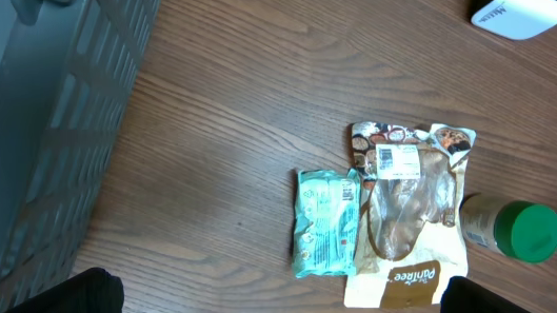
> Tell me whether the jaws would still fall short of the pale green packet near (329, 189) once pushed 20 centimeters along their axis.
Yes.
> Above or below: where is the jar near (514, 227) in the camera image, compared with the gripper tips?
In the camera image, the jar near (514, 227) is above the gripper tips.
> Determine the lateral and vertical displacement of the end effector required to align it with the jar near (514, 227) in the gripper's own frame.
Aligning the claw with the jar near (514, 227) in the end effector's frame takes 25.1 centimeters right and 14.3 centimeters down.
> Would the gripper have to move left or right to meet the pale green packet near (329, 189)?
My answer: right.
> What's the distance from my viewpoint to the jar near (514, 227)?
Close to 36.3 centimeters.
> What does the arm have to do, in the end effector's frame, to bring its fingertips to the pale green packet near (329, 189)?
Go 5.4 centimeters right, 11.6 centimeters down and 26.2 centimeters forward.
